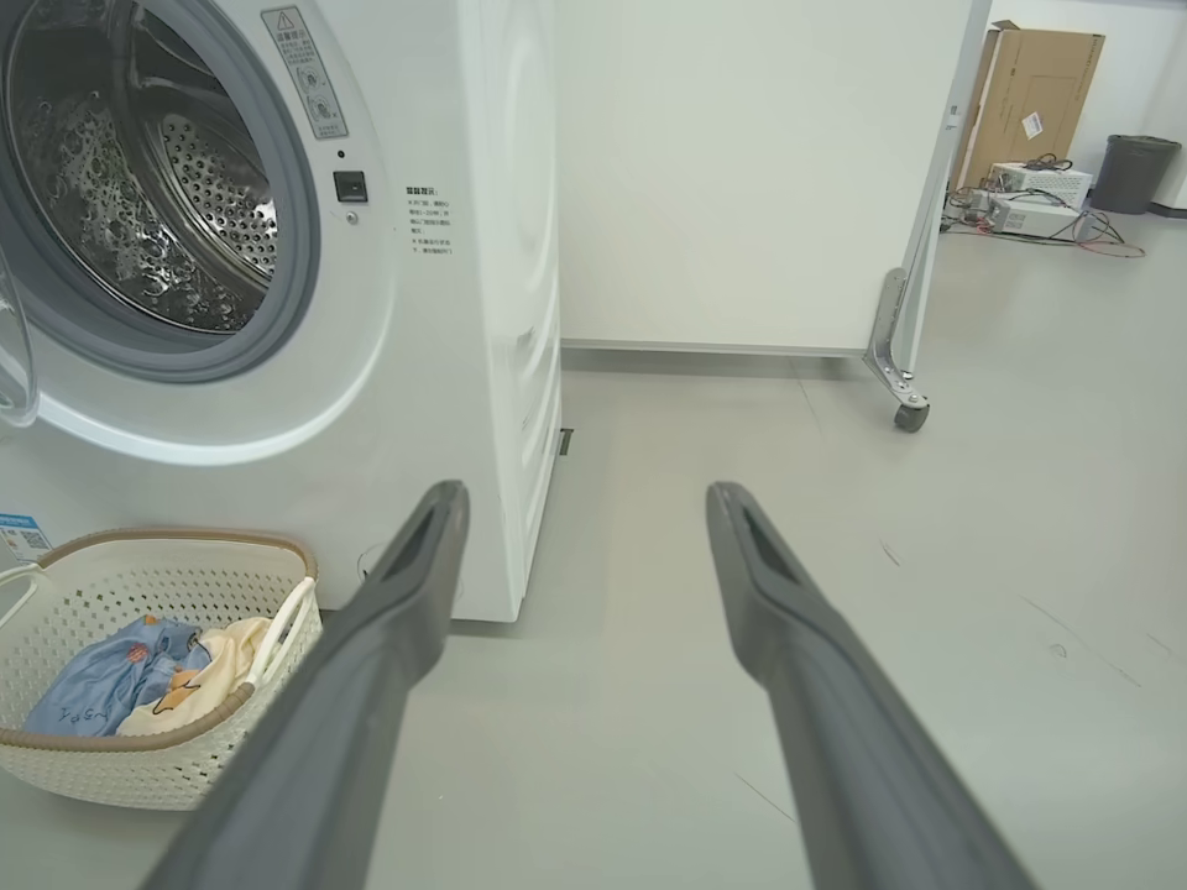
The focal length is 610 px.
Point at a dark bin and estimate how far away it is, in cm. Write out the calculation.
Position in the image: (1138, 158)
Opposite edges: (1101, 165), (1160, 182)
Span in the image = √((1160 - 1101)² + (182 - 165)²) = 61 px
Actual span ≈ 22.8 cm
Distance = focal length · actual span / span in the image = 610 · 22.8 / 61 = 228.0 cm
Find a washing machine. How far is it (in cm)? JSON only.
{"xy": [286, 236], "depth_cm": 44.9}
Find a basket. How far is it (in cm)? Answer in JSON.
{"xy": [209, 579], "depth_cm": 62.1}
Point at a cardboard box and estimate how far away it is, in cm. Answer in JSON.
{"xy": [1039, 63], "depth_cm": 234.4}
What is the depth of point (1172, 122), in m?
2.272
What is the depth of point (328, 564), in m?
0.617
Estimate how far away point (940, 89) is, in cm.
87.5
